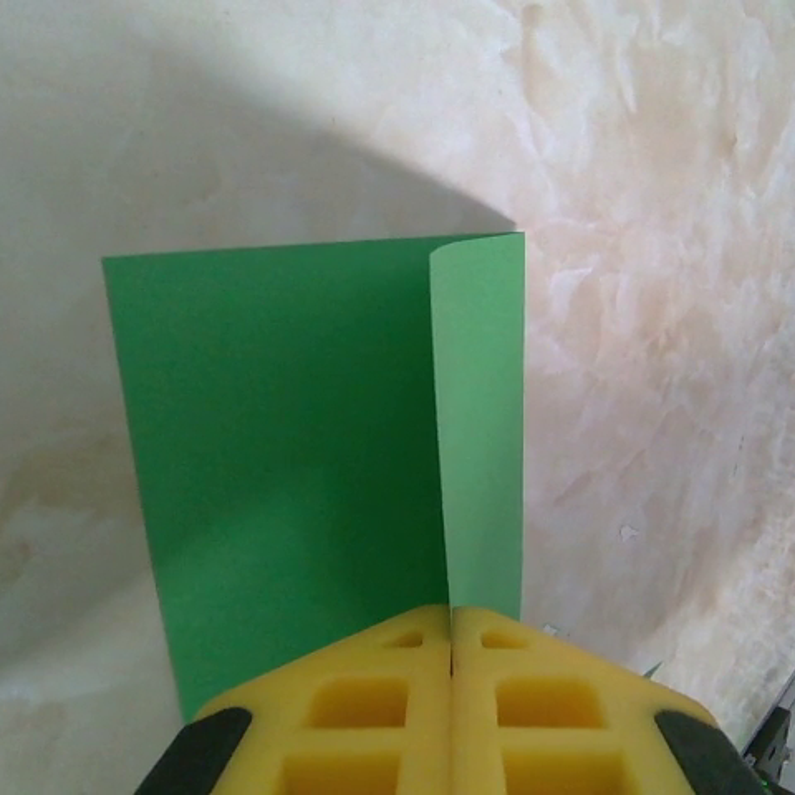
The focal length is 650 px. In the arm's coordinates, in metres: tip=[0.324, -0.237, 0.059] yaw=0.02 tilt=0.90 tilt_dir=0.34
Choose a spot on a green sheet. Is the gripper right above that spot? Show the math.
Green sheet: at (327, 393)
Going straight down, the gripper lands at: (277, 558)
Error right in the picture: about 0.012 m
Error up in the picture: about 0.029 m
Picture right, in the arm's axes = (cos(yaw), sin(yaw)) = (cos(0.02), sin(0.02)) = (1.000, 0.020)
Picture up, in the arm's axes = (-sin(yaw), cos(yaw)) = (-0.020, 1.000)
Move = error right * picture right + error up * picture up = 0.012 * (1.000, 0.020) + 0.029 * (-0.020, 1.000) = (0.011, 0.029) m
New position = tip + move = (0.324, -0.237) + (0.011, 0.029) = (0.335, -0.208) m
Length of the move = sqrt(0.011^2 + 0.029^2) = 0.031 m
Lined up (within 0.02 m)? 0.031 >= 0.02, so no
